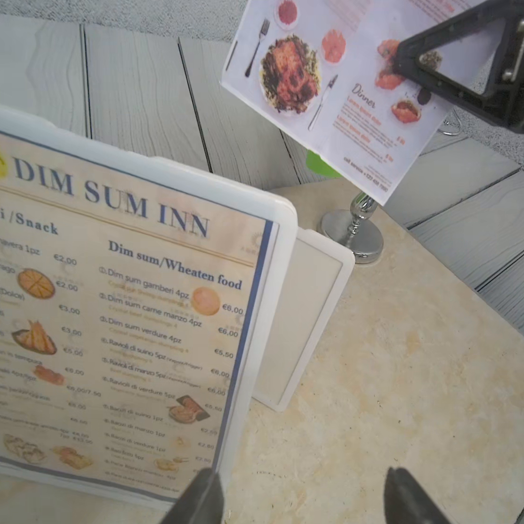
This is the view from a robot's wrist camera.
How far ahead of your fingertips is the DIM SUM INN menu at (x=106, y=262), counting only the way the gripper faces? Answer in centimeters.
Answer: Counting only the direction the gripper points, the DIM SUM INN menu at (x=106, y=262) is ahead of the jaw tips by 11.8 cm.
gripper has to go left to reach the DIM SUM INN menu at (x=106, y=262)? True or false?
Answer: True.
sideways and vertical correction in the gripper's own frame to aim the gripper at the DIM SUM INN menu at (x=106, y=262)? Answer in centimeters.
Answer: In gripper coordinates, pointing the fingers straight at the DIM SUM INN menu at (x=106, y=262) calls for a shift of 11.4 cm left and 2.0 cm up.
